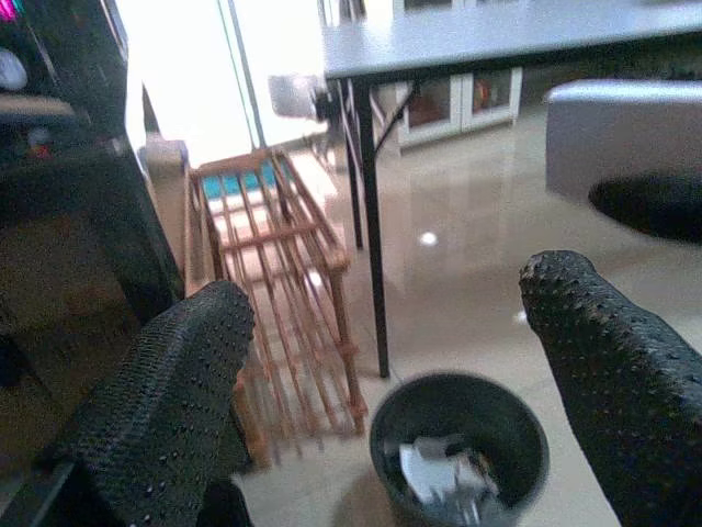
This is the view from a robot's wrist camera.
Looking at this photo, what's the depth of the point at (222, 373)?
Around 0.085 m
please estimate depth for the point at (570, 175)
Around 0.198 m
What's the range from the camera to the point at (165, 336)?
Around 0.072 m
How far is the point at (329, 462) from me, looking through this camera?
Around 0.853 m
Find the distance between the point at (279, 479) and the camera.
Around 0.840 m
